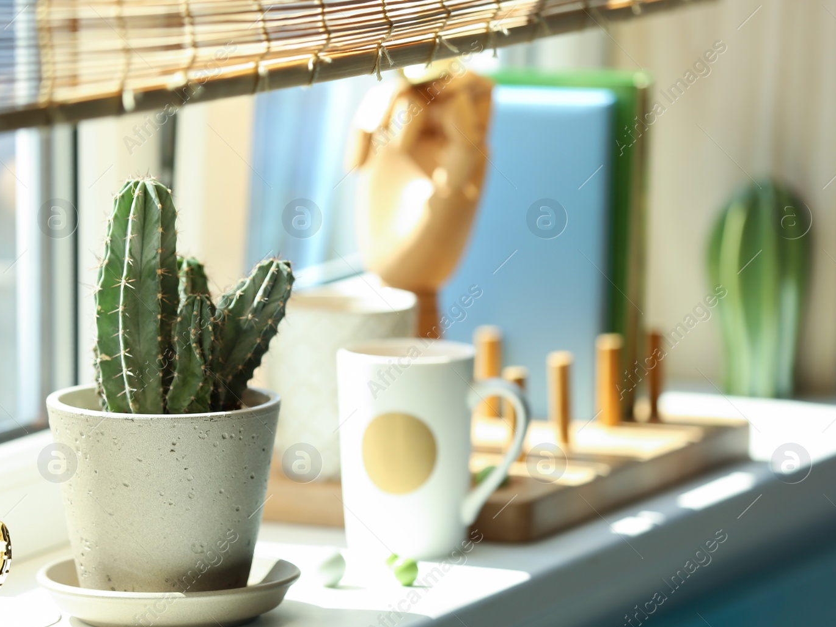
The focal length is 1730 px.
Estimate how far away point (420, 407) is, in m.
0.932
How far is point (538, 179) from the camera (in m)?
1.298
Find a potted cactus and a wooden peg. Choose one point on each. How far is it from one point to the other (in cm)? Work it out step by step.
Potted cactus: at (168, 413), depth ≈ 83.2 cm
Wooden peg: at (559, 392), depth ≈ 115.1 cm
Difference across the image ≈ 21.3 cm
Depth difference = 115.1 - 83.2 = 31.9 cm
Distance = √(difference across the image² + depth difference²) = √(21.3² + 31.9²) = 38.4 cm
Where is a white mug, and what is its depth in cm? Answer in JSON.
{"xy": [413, 444], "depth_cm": 93.7}
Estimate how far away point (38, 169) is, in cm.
109.0
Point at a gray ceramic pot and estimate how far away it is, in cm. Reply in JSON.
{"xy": [162, 492], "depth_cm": 81.6}
